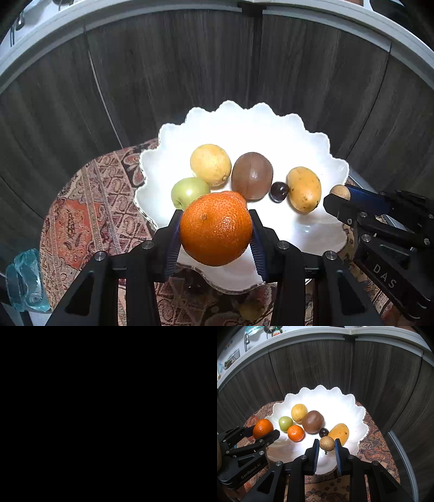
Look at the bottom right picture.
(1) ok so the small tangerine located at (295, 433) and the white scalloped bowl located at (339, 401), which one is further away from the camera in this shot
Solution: the white scalloped bowl
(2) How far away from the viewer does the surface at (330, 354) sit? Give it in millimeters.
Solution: 349 millimeters
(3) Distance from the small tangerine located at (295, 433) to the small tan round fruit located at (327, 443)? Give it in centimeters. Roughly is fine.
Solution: 12 centimeters
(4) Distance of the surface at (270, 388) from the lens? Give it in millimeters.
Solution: 379 millimeters
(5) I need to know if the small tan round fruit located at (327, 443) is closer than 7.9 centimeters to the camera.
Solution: no
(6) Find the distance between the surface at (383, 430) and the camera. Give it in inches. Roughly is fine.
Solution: 13 inches
